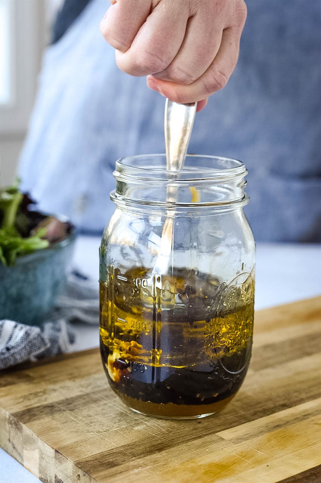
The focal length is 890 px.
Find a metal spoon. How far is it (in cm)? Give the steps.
Location: (174, 163)
Edge pixels: (163, 274), (180, 105)
Size in the image = √((180 − 163)² + (274 − 105)²) = 170 px
Physical size ≈ 8.8 cm
Depth = focal length × physical size / size in the image = 890 × 8.8 / 170 = 46.1 cm
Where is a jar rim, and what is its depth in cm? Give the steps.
Location: (185, 174)
Edge pixels: (115, 167), (246, 168)
Size in the image = √((246 − 115)² + (168 − 167)²) = 131 px
Physical size ≈ 6.8 cm
Depth = focal length × physical size / size in the image = 890 × 6.8 / 131 = 46.2 cm
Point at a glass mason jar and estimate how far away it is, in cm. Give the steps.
Location: (177, 286)
Edge pixels: (173, 417), (186, 156)
Size in the image = √((186 − 173)² + (417 − 156)²) = 261 px
Physical size ≈ 13.3 cm
Depth = focal length × physical size / size in the image = 890 × 13.3 / 261 = 45.4 cm
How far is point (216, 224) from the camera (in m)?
0.455
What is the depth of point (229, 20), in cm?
44.2
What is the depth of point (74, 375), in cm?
51.4
